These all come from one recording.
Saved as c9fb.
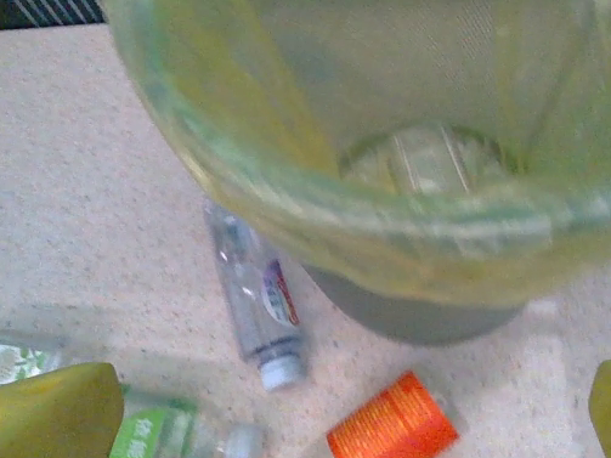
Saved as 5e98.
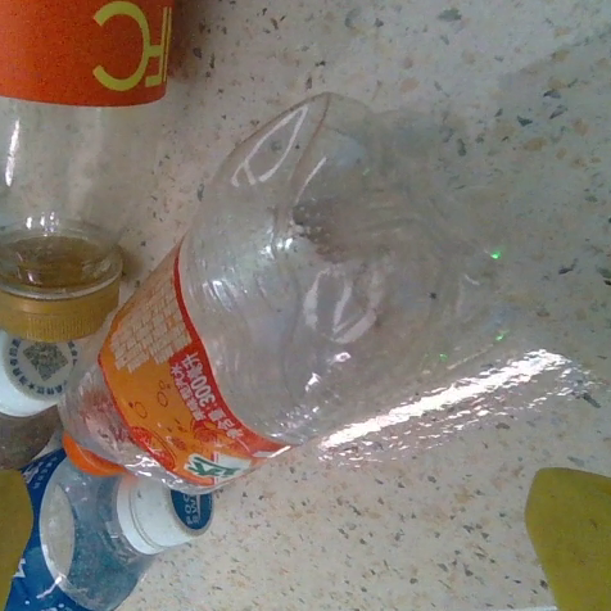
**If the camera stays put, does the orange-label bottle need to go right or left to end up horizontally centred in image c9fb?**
left

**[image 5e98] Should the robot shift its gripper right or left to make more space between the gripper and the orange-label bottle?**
right

